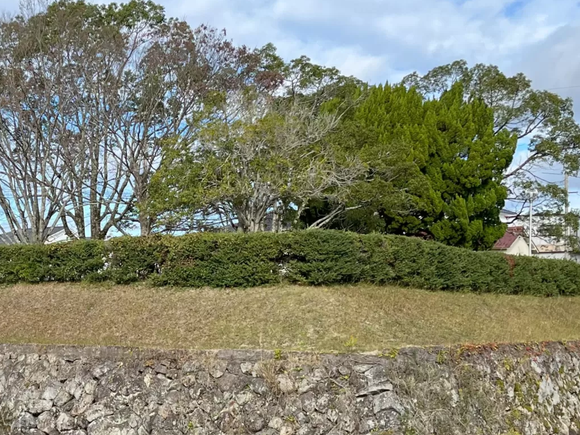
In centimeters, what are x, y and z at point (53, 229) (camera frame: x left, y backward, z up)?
(738, -2800, -37)

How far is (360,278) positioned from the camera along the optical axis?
16.8 m

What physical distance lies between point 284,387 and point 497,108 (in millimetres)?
21429

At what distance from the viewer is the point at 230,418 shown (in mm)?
13375

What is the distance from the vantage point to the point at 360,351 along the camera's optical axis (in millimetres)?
13276

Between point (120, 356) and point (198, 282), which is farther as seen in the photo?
point (198, 282)

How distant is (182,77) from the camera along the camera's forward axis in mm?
26041

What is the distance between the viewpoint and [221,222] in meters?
26.3

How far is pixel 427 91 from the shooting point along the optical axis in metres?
33.1

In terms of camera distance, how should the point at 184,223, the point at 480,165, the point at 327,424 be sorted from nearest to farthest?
1. the point at 327,424
2. the point at 184,223
3. the point at 480,165

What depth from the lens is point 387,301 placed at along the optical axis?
1622 cm

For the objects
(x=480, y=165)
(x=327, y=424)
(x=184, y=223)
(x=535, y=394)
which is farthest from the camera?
(x=480, y=165)

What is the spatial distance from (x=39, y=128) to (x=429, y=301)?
43.4ft

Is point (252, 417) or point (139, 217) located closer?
point (252, 417)

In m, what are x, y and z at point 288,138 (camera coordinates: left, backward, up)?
(0.08, -23.25, 1.95)

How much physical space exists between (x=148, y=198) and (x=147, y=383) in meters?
10.8

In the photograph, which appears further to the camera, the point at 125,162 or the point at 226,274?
the point at 125,162

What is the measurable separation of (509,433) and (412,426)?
2445mm

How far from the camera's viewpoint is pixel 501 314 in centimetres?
1876

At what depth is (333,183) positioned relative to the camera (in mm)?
24966

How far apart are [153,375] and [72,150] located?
13198 mm

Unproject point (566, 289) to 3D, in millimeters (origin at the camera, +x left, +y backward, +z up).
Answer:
(-6587, -23457, -1786)

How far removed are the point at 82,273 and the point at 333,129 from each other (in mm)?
9452
